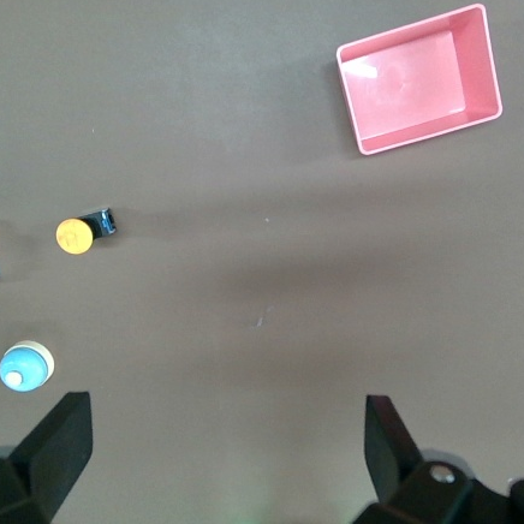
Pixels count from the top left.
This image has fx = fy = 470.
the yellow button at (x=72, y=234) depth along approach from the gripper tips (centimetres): 33.9
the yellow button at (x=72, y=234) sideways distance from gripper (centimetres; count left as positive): 19.0
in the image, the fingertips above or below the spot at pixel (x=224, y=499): above
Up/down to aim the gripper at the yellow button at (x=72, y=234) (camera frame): up
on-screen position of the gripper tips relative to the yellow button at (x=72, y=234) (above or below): below
